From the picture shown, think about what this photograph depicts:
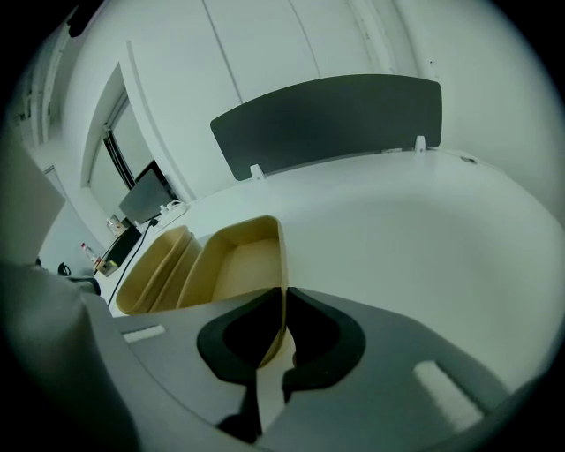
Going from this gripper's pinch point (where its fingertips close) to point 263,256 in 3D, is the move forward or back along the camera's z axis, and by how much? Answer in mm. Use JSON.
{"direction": "forward", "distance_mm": 68}

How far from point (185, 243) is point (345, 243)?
23.5cm

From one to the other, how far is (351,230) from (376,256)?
50mm

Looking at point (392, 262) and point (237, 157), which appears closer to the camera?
point (392, 262)

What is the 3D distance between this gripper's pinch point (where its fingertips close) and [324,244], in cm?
9.5

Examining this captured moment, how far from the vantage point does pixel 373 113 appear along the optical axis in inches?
10.99

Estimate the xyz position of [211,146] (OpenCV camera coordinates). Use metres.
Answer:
(-0.320, -0.342, 0.495)

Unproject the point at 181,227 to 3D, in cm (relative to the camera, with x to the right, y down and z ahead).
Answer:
(-18.4, 0.7, 20.4)

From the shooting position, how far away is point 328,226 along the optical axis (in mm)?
195

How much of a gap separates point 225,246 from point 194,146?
0.591 metres

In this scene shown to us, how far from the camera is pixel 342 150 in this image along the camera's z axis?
0.375 metres

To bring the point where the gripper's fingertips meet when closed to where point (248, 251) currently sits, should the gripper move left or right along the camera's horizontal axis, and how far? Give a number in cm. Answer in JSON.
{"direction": "left", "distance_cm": 4.5}

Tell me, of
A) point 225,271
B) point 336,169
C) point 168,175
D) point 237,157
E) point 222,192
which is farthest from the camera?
point 168,175

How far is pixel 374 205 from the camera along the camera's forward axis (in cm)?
19.6

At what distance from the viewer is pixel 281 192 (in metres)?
0.332

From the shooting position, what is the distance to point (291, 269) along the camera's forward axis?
15.9 centimetres

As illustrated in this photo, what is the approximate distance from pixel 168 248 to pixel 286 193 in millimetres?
293

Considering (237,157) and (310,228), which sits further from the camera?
(237,157)

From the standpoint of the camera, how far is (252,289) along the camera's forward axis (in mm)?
150

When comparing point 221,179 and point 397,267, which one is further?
point 221,179

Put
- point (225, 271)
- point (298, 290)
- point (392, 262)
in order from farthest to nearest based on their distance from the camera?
point (225, 271)
point (392, 262)
point (298, 290)

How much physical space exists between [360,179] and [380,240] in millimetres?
179

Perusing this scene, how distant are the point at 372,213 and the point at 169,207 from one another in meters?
0.719

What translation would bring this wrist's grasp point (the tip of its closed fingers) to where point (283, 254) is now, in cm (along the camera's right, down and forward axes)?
(0.7, -2.2, 2.4)

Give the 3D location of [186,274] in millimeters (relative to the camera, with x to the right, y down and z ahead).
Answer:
(-146, 78, 166)

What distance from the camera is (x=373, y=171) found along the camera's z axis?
0.281 metres

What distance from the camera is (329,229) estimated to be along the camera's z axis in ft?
0.623
